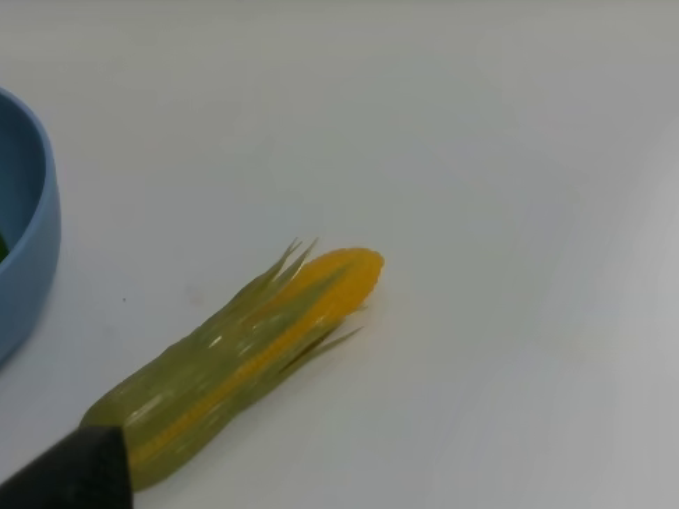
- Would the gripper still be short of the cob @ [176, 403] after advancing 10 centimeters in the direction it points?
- Yep
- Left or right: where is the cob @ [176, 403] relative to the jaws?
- From what I can see, left.
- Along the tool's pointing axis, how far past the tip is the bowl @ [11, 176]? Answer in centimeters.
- Roughly 36.5 centimeters.
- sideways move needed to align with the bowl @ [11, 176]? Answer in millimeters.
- From here, 215 millimeters to the left.
